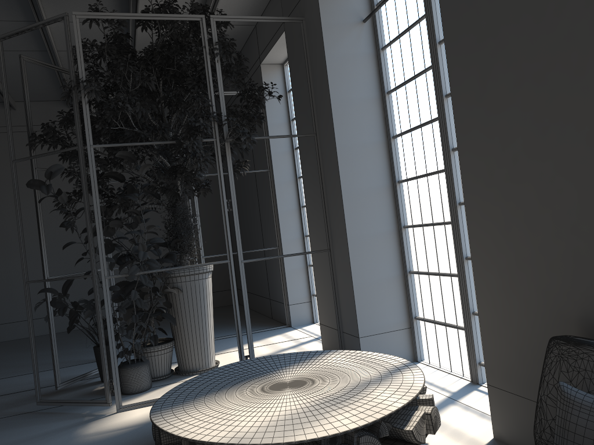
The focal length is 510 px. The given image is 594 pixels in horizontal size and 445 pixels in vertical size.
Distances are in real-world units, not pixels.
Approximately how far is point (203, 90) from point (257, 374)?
9.58ft

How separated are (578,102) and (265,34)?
5.39m

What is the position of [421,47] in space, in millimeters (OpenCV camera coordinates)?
(1023, -1438, 4229)

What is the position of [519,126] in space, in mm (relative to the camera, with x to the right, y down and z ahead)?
(1102, -478, 2547)

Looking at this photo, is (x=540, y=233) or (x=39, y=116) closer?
(x=540, y=233)

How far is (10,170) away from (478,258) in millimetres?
9067

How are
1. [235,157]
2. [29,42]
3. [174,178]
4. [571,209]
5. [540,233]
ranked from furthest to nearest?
[235,157]
[29,42]
[174,178]
[540,233]
[571,209]

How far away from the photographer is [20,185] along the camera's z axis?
9.43 meters

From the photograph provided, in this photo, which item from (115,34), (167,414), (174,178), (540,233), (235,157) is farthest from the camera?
(235,157)

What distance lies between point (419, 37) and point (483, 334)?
2.52 m

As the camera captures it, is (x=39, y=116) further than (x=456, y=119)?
Yes

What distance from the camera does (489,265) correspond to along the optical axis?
2869mm

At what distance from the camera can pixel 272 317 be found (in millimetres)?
8189

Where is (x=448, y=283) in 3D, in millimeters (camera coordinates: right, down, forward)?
(1242, 503, 4227)

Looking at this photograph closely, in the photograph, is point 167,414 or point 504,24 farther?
point 167,414

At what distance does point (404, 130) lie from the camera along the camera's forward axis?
15.1 ft

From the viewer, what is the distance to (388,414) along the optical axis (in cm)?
258

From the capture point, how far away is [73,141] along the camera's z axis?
384 inches

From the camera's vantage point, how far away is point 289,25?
5455 millimetres

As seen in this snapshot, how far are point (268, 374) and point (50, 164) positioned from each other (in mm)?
7776

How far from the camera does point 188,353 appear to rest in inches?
208

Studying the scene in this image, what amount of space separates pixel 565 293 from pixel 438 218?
1.91 meters

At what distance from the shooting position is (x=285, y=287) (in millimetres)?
7320
